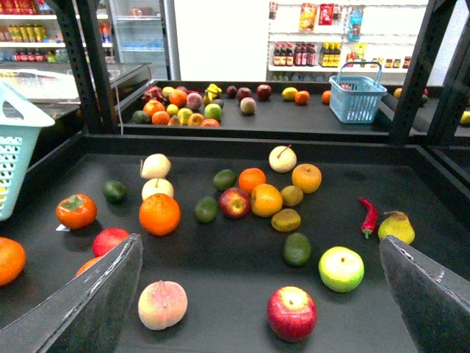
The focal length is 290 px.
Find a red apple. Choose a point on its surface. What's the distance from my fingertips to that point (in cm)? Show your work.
Where the fingertips would meet: at (258, 245), depth ~ 10.0 cm
Red apple: at (291, 313), depth ~ 46.3 cm
Ahead = object depth - fingertip depth = 46.3 - 10.0 = 36.3 cm
Right of the fingertips ~ 8.2 cm
Down from the fingertips ~ 19.0 cm
Distance = sqrt(ahead**2 + right**2 + down**2) = sqrt(36.3**2 + 8.2**2 + 19.0**2) = 41.8 cm
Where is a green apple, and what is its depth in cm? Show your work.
Position in the image: (341, 268)
Opposite edges: (331, 289), (351, 249)
Apparent size = sqrt((351 - 331)**2 + (289 - 249)**2) = 45 px
Actual size ~ 8.6 cm
Depth = focal length * actual size / apparent size = 290 * 8.6 / 45 = 55.4 cm
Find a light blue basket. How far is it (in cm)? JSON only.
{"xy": [15, 154], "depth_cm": 59.0}
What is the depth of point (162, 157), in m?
0.90
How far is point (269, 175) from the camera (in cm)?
96.4
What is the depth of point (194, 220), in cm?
75.3
